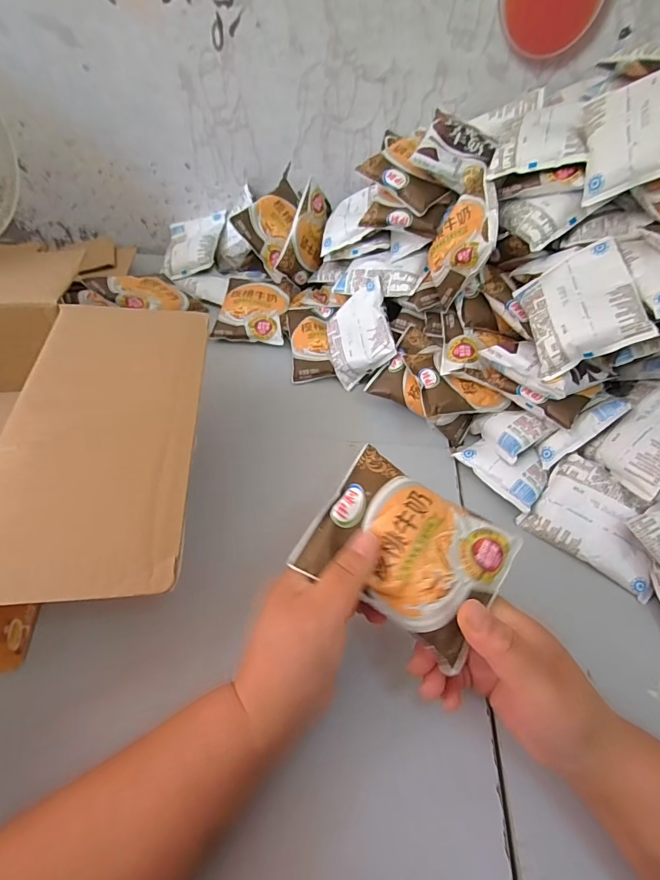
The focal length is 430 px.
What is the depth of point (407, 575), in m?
0.271
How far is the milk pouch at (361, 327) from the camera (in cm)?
54.4
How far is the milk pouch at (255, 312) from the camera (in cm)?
60.9
